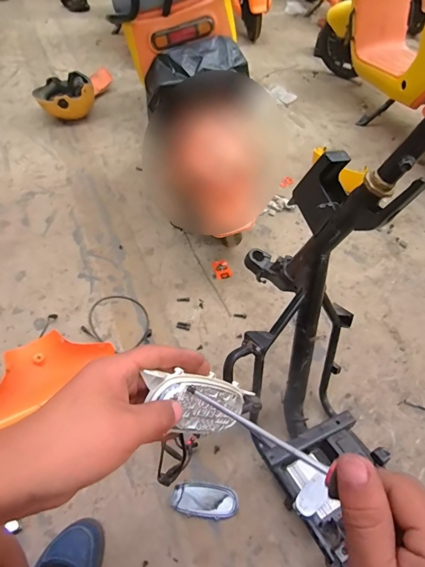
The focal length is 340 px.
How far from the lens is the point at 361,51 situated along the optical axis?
1813mm

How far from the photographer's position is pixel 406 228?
4.288ft

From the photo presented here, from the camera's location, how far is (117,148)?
150.7cm

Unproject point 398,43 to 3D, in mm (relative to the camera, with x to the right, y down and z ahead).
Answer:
(1007, -1303, 1838)

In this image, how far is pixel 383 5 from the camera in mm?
1720

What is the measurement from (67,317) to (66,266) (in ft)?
0.642

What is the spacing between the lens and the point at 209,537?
65.0 cm

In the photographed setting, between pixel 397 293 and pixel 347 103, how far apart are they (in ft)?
4.868

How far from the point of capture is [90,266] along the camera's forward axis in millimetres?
1058

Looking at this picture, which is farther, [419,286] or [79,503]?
[419,286]

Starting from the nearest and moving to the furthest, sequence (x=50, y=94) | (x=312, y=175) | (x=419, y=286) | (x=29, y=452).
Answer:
1. (x=29, y=452)
2. (x=312, y=175)
3. (x=419, y=286)
4. (x=50, y=94)

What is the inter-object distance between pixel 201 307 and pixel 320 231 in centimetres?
51.1

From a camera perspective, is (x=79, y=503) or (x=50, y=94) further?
(x=50, y=94)

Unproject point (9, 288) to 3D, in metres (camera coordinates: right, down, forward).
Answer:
(-0.586, 0.015, 0.978)

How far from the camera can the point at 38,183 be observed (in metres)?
1.292

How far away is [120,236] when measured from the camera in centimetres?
115.1

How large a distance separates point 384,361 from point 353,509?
84.8 cm

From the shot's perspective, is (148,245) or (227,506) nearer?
(227,506)

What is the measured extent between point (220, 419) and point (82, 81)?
5.752 ft

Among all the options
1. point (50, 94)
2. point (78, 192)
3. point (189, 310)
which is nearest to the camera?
point (189, 310)

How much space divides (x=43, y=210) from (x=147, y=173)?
17.00 inches

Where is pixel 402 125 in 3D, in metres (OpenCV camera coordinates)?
(0.970, -0.808, 1.732)

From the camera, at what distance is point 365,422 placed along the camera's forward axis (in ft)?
2.674
